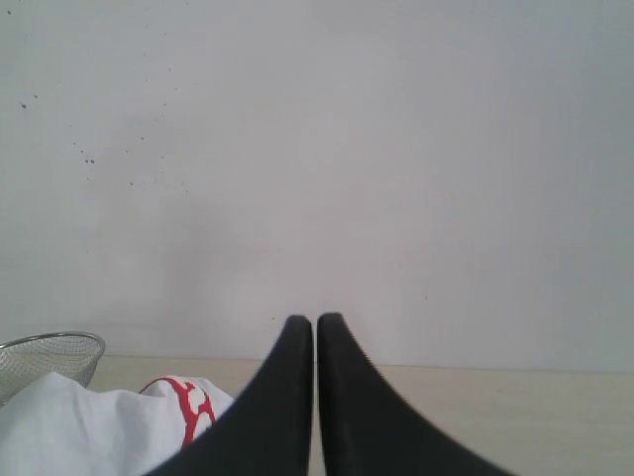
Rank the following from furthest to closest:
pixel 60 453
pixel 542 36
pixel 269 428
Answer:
1. pixel 542 36
2. pixel 60 453
3. pixel 269 428

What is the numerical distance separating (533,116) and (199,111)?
0.422m

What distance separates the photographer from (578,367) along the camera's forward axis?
2.133 ft

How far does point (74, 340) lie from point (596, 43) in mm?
837

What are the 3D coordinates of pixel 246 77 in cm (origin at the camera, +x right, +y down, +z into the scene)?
(-9.0, -18.2, 63.3)

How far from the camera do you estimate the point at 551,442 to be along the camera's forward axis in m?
0.500

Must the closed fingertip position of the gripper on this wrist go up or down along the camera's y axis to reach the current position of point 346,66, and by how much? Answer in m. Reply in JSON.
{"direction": "up", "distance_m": 0.222}

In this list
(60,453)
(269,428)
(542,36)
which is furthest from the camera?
(542,36)

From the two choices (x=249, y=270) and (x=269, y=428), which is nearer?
(x=269, y=428)

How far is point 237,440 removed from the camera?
67 mm

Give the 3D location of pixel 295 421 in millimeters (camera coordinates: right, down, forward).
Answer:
(-3, 30, 72)

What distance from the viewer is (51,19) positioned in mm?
656

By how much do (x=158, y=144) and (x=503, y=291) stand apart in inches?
19.90

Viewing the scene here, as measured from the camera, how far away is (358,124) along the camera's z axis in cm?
62.5

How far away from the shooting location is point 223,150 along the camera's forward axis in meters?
0.662

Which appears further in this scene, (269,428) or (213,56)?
(213,56)

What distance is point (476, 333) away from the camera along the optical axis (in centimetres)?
66.6

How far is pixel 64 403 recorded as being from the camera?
378 mm

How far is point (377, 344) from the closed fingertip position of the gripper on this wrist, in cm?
60.0

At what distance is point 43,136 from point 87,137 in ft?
0.224

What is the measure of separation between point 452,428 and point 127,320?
49.6cm

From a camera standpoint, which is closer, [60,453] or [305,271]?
[60,453]

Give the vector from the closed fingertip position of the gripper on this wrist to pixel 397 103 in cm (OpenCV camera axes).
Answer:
(10.1, -17.7, 49.2)

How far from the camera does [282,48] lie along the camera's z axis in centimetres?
61.8

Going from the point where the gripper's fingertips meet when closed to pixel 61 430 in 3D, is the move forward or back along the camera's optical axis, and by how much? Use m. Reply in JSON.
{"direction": "forward", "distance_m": 0.243}

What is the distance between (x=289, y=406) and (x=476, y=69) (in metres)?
0.585

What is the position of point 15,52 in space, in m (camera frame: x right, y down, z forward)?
(-0.411, -0.227, 0.674)
